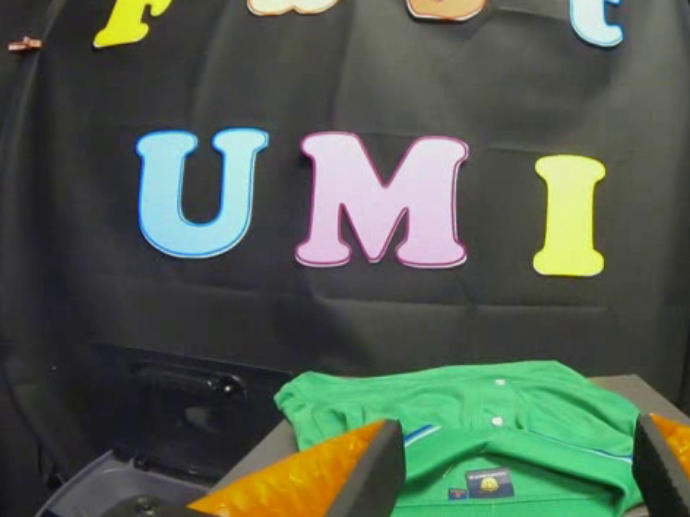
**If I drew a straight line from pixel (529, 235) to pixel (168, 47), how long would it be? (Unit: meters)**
1.012 meters

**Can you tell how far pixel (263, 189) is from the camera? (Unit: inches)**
40.0 inches

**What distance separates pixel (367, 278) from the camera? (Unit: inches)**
39.4 inches

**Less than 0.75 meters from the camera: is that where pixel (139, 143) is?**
No

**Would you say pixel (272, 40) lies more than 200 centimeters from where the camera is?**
No

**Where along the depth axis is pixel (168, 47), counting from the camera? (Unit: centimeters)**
102.2 centimeters

